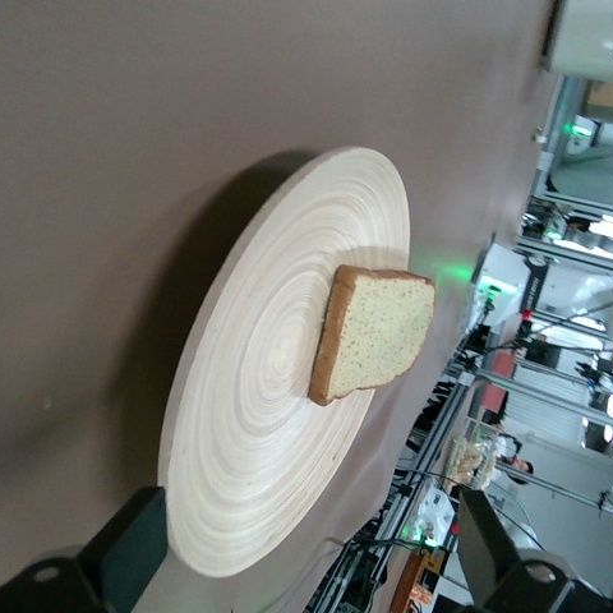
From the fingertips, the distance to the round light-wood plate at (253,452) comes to 20.5 cm.
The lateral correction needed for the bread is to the right.
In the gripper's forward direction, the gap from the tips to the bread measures 25.9 cm.
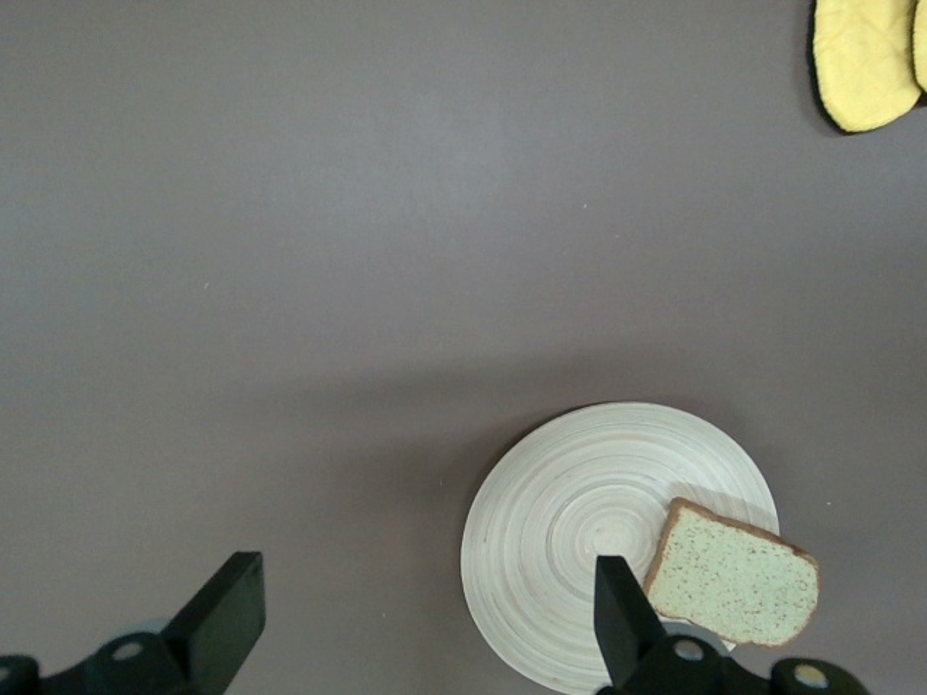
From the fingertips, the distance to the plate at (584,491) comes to 39.9 cm.
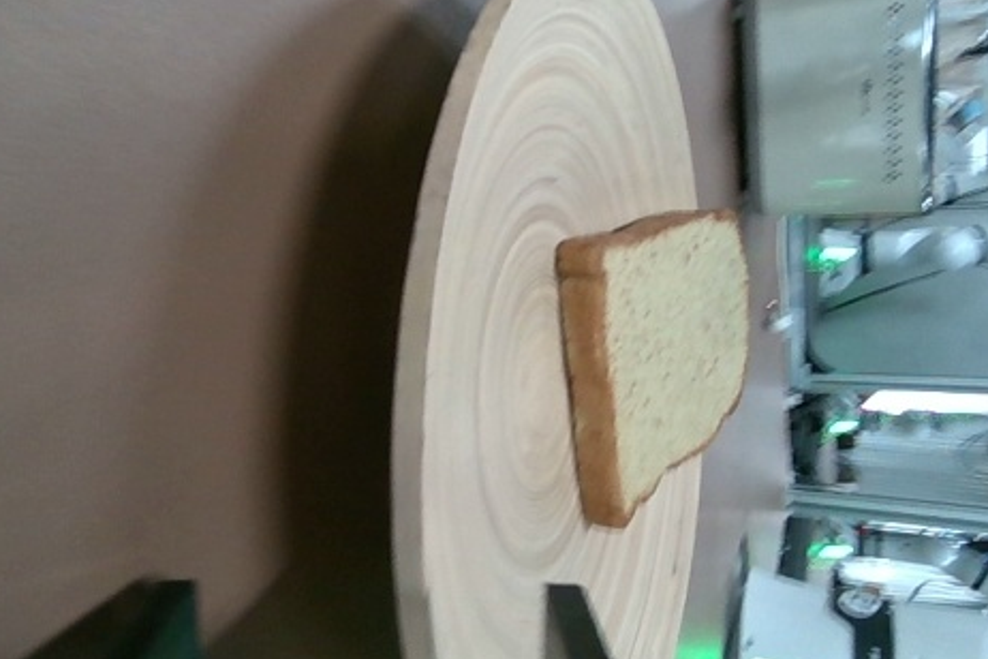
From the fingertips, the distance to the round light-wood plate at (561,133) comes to 18.2 cm.
